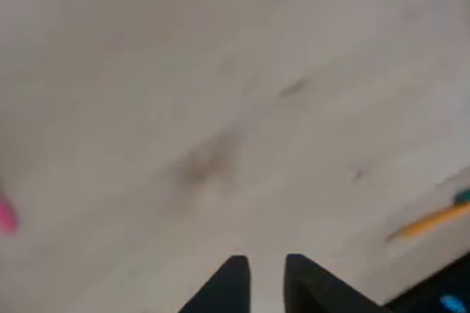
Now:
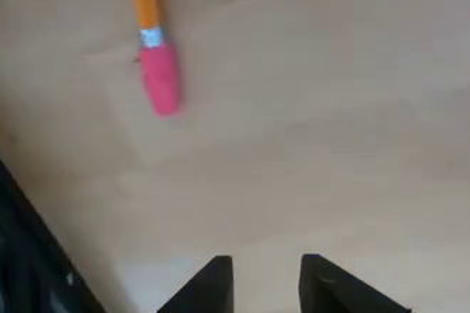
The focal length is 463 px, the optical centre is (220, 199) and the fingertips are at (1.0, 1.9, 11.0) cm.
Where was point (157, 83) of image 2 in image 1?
[1, 220]
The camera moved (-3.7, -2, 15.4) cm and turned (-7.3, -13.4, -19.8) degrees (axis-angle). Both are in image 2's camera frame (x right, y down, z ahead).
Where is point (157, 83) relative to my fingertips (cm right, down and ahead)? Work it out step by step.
Match in image 1: (1, 220)
Lens distortion: small
With the camera's turn undone = (1, 220) rotated by (7.3, 13.4, 19.8) degrees = (134, 110)
Disparity in y = 110 - 83 = 27 px
Pixels from centre = 110 - 199 = -89 px
Depth = (focal length * move down - pixels from centre * move ahead) / disparity = (463 * (-2) - (-89) * 15.4) / 27 = (-926 - (-1370.6)) / 27 = 444.6 / 27 = 16.5 cm
Right of the camera = (x - centre x) * depth / focal length = (157 - 220) * 16.5 / 463 = -2.2 cm
Down from the camera = (y - centre y) * depth / focal length = (83 - 199) * 16.5 / 463 = -4.1 cm
Offset = (right, down, depth) - fingertips = (-2.2, -4.1, 16.5) - (1.0, 1.9, 11.0) = (-3.2, -6.0, 5.5) cm
Between the fingers? no
